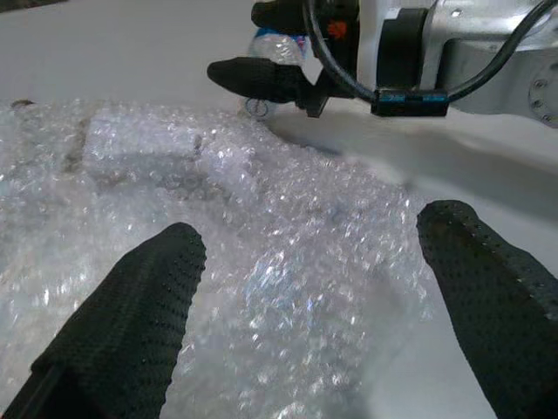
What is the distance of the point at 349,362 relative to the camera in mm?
125

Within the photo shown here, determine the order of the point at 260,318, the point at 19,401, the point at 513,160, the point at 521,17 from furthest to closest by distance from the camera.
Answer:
the point at 513,160, the point at 521,17, the point at 260,318, the point at 19,401

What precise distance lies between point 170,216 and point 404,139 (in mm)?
187

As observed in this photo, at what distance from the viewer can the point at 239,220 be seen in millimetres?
154

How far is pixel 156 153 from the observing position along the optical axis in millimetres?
167

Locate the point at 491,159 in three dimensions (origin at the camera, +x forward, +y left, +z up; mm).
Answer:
(246, -145, 35)

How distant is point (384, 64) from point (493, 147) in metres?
0.113

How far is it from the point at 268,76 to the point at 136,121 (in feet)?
0.279

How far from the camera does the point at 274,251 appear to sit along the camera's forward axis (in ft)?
0.453

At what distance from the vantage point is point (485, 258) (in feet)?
0.239

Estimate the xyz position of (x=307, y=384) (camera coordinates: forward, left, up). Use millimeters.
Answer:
(115, -8, -57)

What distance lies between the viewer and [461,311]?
0.079 meters

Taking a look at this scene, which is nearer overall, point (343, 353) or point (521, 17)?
point (343, 353)

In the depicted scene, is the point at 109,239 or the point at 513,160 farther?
the point at 513,160

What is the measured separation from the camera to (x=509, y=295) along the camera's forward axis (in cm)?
6.5

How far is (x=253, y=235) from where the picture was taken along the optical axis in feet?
0.480

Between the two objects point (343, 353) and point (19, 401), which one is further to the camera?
point (343, 353)

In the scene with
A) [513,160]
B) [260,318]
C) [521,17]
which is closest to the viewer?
[260,318]

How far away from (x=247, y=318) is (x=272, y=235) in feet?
0.130

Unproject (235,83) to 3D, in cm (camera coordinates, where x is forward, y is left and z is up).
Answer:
(22.4, 3.0, 7.9)

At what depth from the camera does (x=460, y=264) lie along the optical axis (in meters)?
0.080

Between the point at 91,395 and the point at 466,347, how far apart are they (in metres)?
0.073

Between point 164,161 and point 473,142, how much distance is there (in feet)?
0.715
